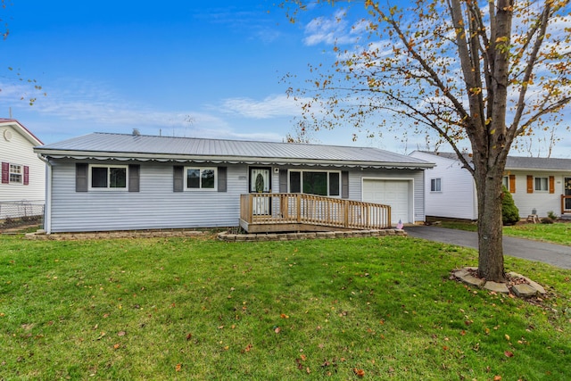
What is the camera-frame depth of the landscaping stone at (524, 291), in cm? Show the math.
Edges: (511, 290), (536, 290)
Actual span across the line of sight: about 38.7 cm
Span in pixels = 536 - 511 = 25 px
Focal length: about 260 px
Distance = focal length * actual span / span in pixels = 260 * 38.7 / 25 = 402.5 cm
